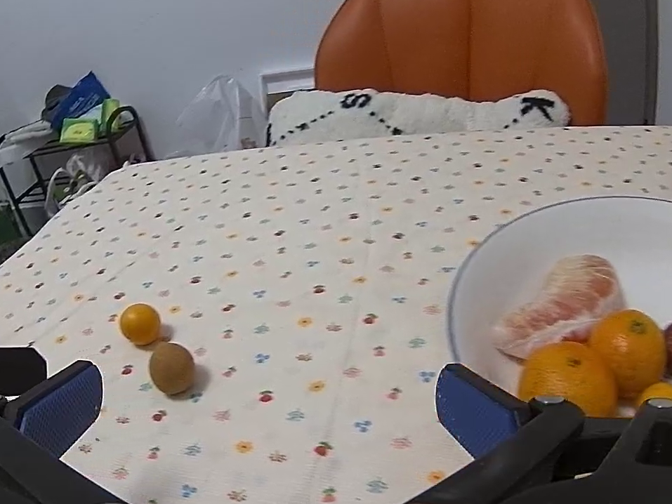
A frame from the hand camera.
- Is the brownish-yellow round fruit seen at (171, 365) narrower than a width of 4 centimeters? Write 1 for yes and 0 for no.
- 1
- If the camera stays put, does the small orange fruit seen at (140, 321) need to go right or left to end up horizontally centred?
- Right.
